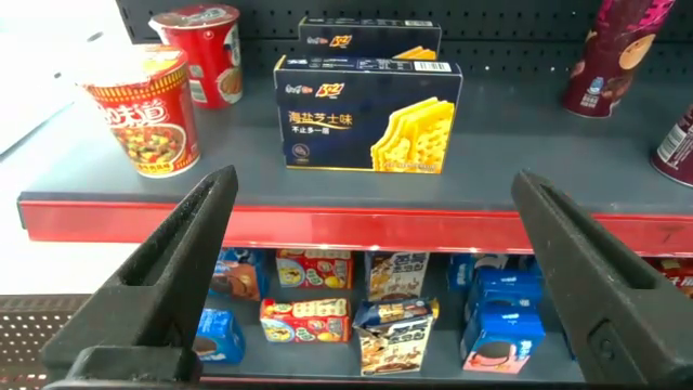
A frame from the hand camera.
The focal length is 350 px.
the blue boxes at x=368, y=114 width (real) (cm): 10.1
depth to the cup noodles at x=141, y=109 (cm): 28.9
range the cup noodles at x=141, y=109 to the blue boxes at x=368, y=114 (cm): 18.9
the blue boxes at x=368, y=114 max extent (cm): 15.3
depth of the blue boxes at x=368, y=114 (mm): 307
